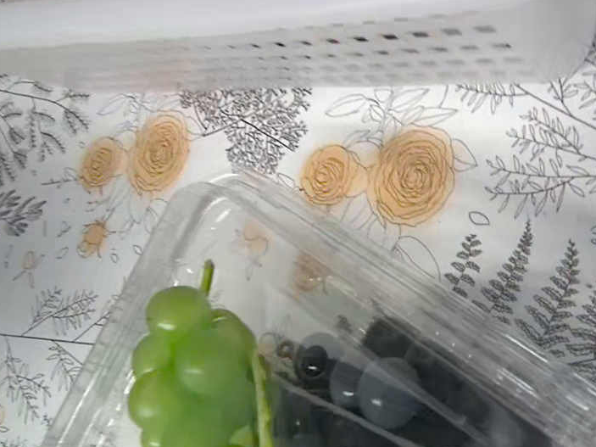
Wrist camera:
Point column 28, row 86 and point column 69, row 222: which is further from the camera?
point column 28, row 86

Point column 94, row 285 and point column 525, row 105: which is further from the camera?
point column 94, row 285

Point column 73, row 13 and point column 132, row 189: which is further from the camera?
point column 132, row 189

